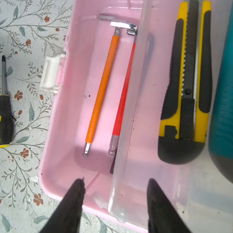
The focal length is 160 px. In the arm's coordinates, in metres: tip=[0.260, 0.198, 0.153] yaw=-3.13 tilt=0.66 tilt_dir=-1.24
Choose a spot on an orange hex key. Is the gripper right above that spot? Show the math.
Orange hex key: pixel (104, 89)
Going straight down, the gripper lands at: (137, 150)
Gap right in the image ~ -0.046 m
Gap up in the image ~ 0.085 m
Image right, in the arm's axes = (cos(yaw), sin(yaw)) = (cos(-3.13), sin(-3.13)) = (-1.000, -0.012)
Image up, in the arm's axes = (-sin(yaw), cos(yaw)) = (0.012, -1.000)
Move = gap right * image right + gap up * image up = -0.046 * (-1.000, -0.012) + 0.085 * (0.012, -1.000) = (0.047, -0.084) m
New position = tip + move = (0.260, 0.198) + (0.047, -0.084) = (0.307, 0.114) m
Distance to move = sqrt(0.047**2 + (-0.084)**2) = 0.096 m
Lined up (within 0.02 m)? 0.096 >= 0.02, so no
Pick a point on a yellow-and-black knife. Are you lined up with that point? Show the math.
Yellow-and-black knife: pixel (185, 96)
Going straight down, the gripper lands at: (137, 150)
Gap right in the image ~ 0.053 m
Gap up in the image ~ 0.057 m
Image right, in the arm's axes = (cos(yaw), sin(yaw)) = (cos(-3.13), sin(-3.13)) = (-1.000, -0.012)
Image up, in the arm's axes = (-sin(yaw), cos(yaw)) = (0.012, -1.000)
Move = gap right * image right + gap up * image up = 0.053 * (-1.000, -0.012) + 0.057 * (0.012, -1.000) = (-0.052, -0.058) m
New position = tip + move = (0.260, 0.198) + (-0.052, -0.058) = (0.208, 0.140) m
Distance to move = sqrt((-0.052)**2 + (-0.058)**2) = 0.078 m
Lined up (within 0.02 m)? 0.078 >= 0.02, so no
